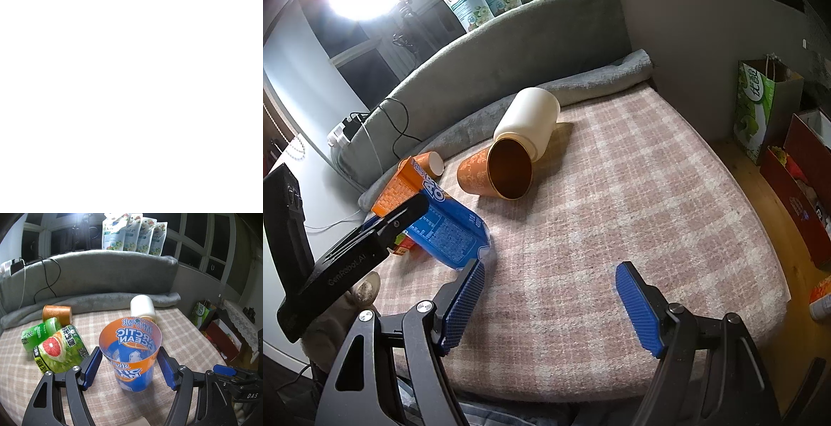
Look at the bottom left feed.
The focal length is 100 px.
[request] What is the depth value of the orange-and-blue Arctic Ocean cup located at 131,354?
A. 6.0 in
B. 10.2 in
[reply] A.
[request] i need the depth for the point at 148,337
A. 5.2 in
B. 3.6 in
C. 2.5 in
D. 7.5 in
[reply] A.
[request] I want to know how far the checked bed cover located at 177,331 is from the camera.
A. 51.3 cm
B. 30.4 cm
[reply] B.
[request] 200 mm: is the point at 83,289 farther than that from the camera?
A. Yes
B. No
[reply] A.
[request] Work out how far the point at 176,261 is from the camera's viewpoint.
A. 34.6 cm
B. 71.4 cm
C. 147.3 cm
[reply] A.
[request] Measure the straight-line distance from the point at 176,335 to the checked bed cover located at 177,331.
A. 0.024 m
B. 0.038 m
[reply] A.
